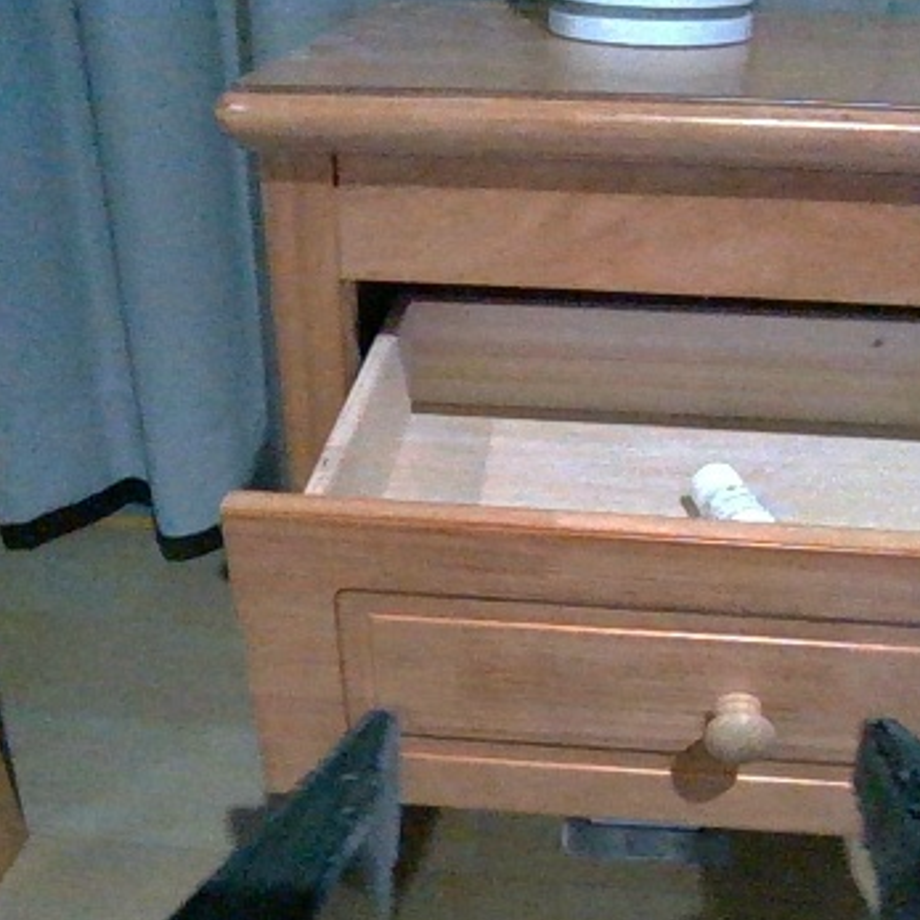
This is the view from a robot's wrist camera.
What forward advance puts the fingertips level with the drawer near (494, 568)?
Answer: 23.1 cm
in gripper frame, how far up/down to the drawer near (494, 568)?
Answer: down by 12.3 cm
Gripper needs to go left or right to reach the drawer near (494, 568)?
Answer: left
